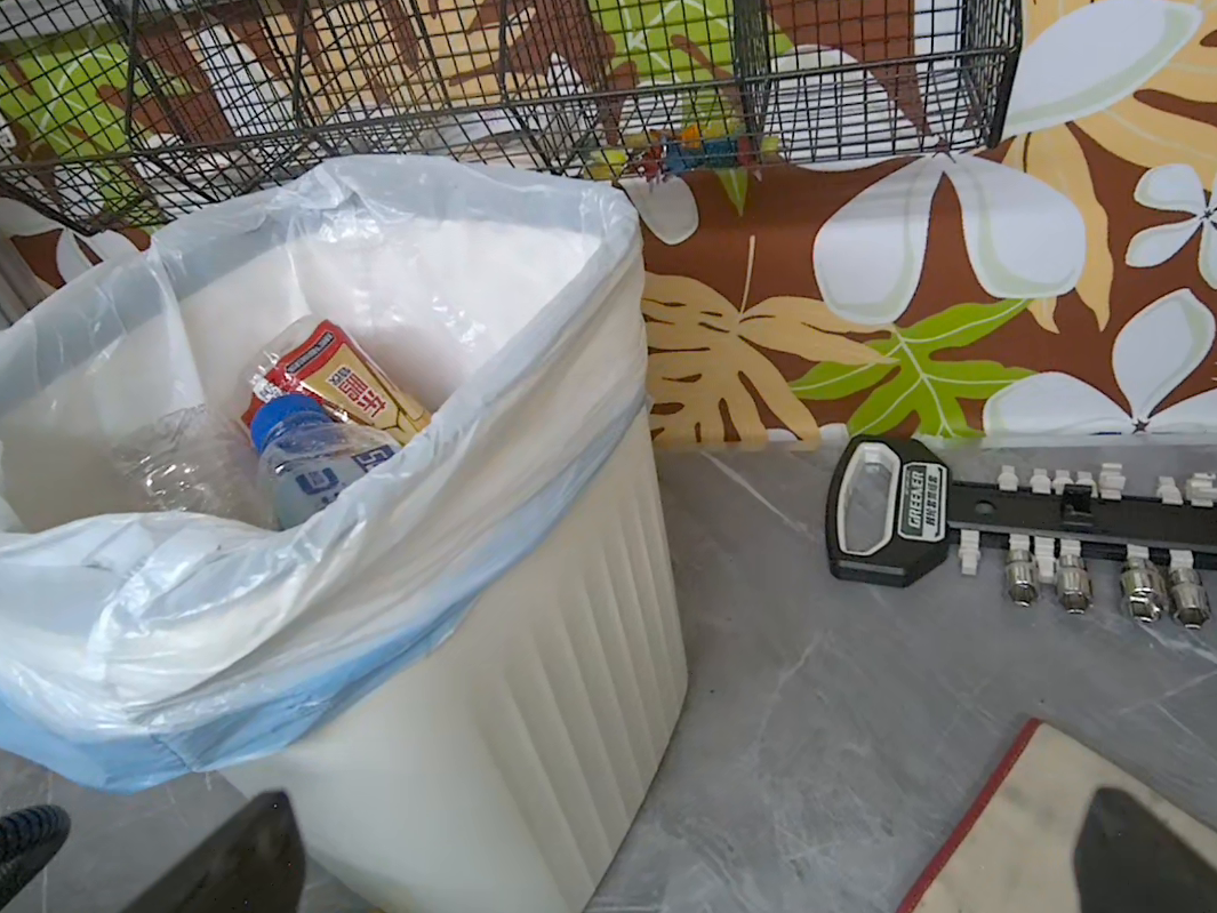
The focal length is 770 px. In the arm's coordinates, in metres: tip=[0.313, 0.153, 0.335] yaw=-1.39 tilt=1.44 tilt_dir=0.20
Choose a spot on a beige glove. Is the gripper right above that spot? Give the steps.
Beige glove: at (1009, 877)
Going straight down, the gripper lands: below the image
Gap right in the image ≈ 0.102 m
Gap up in the image ≈ 0.129 m
Image right, in the arm's axes = (cos(yaw), sin(yaw)) = (cos(-1.39), sin(-1.39)) = (0.180, -0.984)
Image up, in the arm's axes = (-sin(yaw), cos(yaw)) = (0.984, 0.180)
Move = gap right × image right + gap up × image up = 0.102 × (0.180, -0.984) + 0.129 × (0.984, 0.180) = (0.145, -0.077) m
Target = tip + move = (0.313, 0.153) + (0.145, -0.077) = (0.458, 0.076) m
Length of the move = √(0.145² + (-0.077)²) = 0.164 m
Lined up (within 0.02 m)? 0.164 ≥ 0.02, so no
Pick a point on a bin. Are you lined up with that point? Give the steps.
Bin: at (489, 722)
Going straight down, the gripper lands: below the image
Gap right in the image ≈ -0.095 m
Gap up in the image ≈ 0.120 m
Image right, in the arm's axes = (cos(yaw), sin(yaw)) = (cos(-1.39), sin(-1.39)) = (0.180, -0.984)
Image up, in the arm's axes = (-sin(yaw), cos(yaw)) = (0.984, 0.180)
Move = gap right × image right + gap up × image up = -0.095 × (0.180, -0.984) + 0.120 × (0.984, 0.180) = (0.101, 0.115) m
Target = tip + move = (0.313, 0.153) + (0.101, 0.115) = (0.414, 0.268) m
Length of the move = √(0.101² + 0.115²) = 0.153 m
Lined up (within 0.02 m)? 0.153 ≥ 0.02, so no
